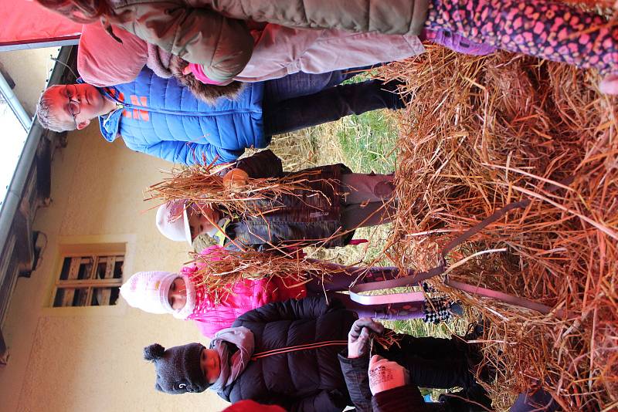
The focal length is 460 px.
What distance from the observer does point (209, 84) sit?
198 centimetres

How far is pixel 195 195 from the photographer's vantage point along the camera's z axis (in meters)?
2.08

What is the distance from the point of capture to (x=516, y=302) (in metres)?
1.57

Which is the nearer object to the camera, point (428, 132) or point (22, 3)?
point (428, 132)

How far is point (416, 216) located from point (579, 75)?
0.73 m

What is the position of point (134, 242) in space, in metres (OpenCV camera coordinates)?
(-1.80, 0.38, 4.79)

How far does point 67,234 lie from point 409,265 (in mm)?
4016

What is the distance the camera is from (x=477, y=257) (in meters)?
1.81

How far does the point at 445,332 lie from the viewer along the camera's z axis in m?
3.13

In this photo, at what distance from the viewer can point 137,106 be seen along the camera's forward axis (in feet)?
7.85

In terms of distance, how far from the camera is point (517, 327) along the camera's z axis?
1690mm

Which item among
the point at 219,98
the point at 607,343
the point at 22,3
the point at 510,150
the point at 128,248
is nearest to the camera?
the point at 607,343

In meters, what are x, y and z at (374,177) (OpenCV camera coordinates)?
(0.34, -0.15, 2.38)

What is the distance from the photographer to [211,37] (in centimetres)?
143

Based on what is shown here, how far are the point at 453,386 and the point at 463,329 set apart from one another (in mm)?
532

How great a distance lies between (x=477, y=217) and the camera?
1646 mm

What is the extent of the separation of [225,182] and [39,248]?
3398mm

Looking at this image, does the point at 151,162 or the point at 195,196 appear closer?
the point at 195,196

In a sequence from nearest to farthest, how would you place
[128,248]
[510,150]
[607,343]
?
[607,343]
[510,150]
[128,248]

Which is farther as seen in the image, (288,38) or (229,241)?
(229,241)

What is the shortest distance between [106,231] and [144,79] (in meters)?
2.94

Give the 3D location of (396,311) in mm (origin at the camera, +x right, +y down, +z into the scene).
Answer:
(494, 594, 2609)

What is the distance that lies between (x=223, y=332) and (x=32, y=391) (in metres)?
2.89
